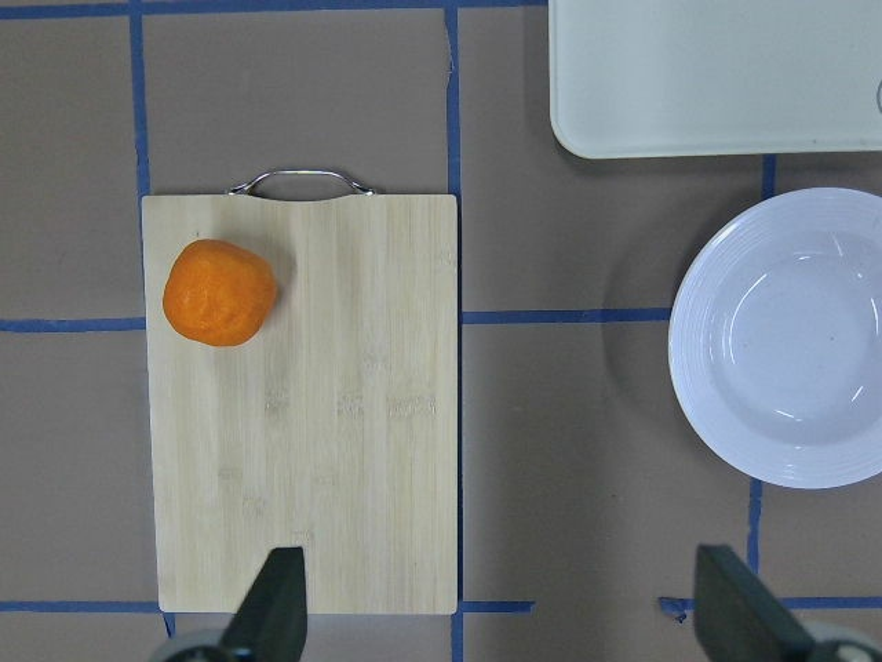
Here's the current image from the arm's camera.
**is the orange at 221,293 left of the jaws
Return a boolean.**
True

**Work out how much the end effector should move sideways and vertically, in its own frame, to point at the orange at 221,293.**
Left: 163 millimeters / up: 54 millimeters

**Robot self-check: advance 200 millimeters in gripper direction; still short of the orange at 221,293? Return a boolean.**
True

